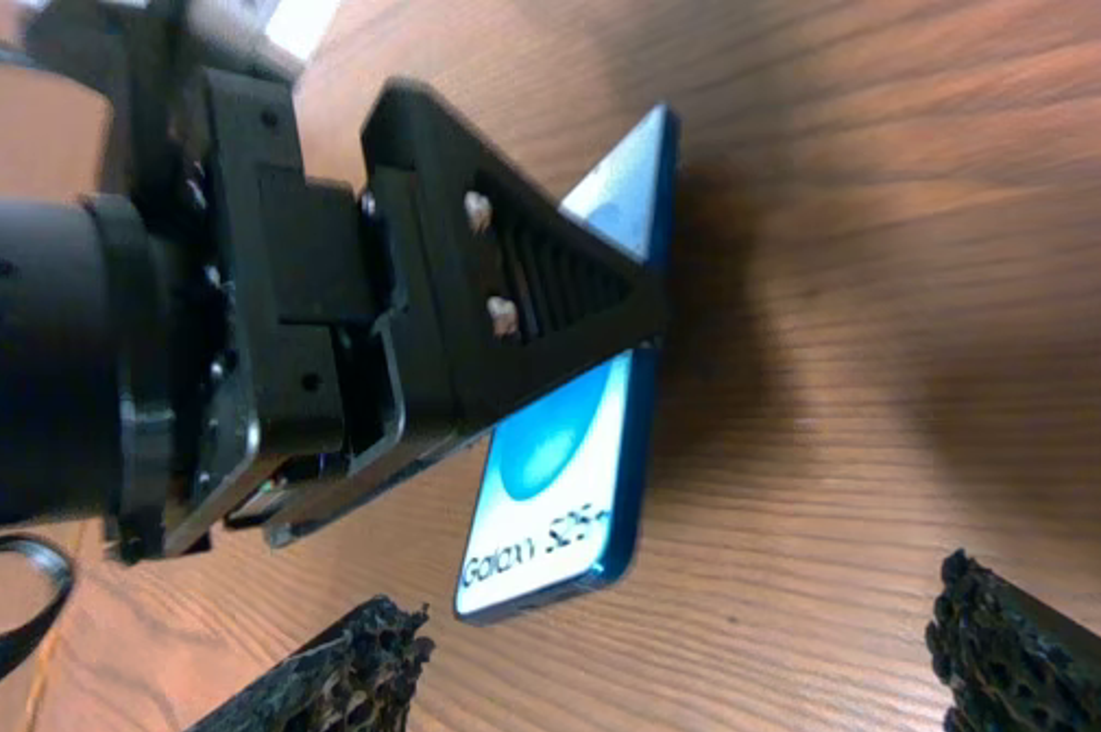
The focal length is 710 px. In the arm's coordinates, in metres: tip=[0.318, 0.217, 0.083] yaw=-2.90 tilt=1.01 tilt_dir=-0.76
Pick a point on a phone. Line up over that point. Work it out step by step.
Phone: at (554, 526)
Where the gripper would land: (912, 653)
Offset right in the image ≈ -0.053 m
Offset up in the image ≈ 0.026 m
Image right, in the arm's axes = (cos(yaw), sin(yaw)) = (cos(-2.90), sin(-2.90)) = (-0.971, -0.239)
Image up, in the arm's axes = (-sin(yaw), cos(yaw)) = (0.239, -0.971)
Move = offset right × image right + offset up × image up = -0.053 × (-0.971, -0.239) + 0.026 × (0.239, -0.971) = (0.058, -0.013) m
Goal = tip + move = (0.318, 0.217) + (0.058, -0.013) = (0.376, 0.204) m
Length of the move = √(0.058² + (-0.013)²) = 0.059 m
Lined up to begin with (within 0.02 m)? 0.059 ≥ 0.02, so no
